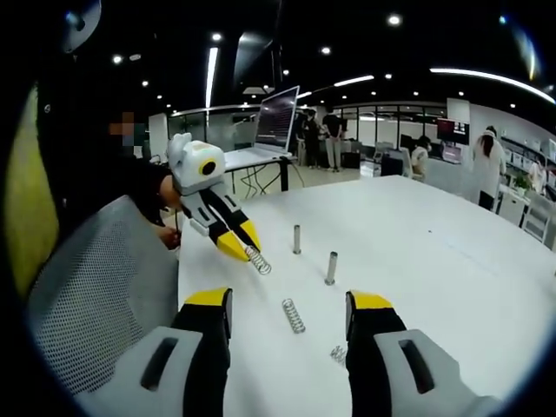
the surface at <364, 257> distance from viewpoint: 12.9 inches.
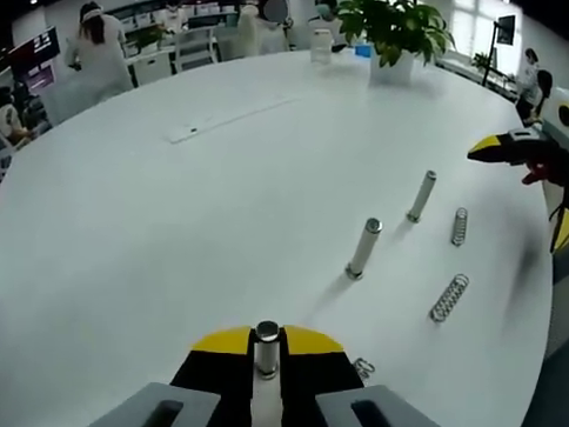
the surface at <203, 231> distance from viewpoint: 9.2 inches.
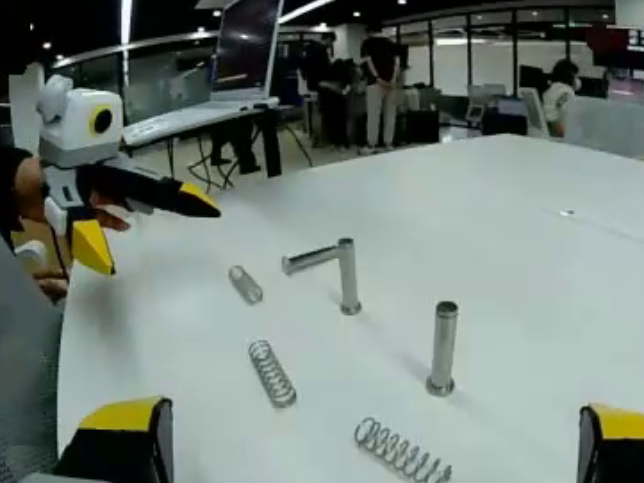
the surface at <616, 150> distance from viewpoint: 36.8 inches.
